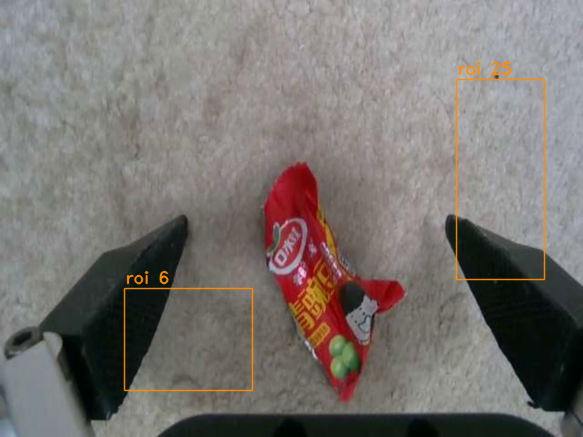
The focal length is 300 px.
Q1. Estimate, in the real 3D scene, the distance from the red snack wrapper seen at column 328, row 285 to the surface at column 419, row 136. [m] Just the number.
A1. 0.068

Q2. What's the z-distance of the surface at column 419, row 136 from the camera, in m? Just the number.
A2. 0.138

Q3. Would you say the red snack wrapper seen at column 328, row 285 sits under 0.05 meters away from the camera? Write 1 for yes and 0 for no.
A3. 0

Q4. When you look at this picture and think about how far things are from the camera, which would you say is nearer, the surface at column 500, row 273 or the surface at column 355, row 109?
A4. surface at column 500, row 273

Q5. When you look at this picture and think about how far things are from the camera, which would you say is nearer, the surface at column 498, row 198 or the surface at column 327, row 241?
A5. surface at column 327, row 241

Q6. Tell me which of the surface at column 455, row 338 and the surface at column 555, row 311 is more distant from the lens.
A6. surface at column 455, row 338

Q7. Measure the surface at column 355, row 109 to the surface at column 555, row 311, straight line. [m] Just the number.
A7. 0.088

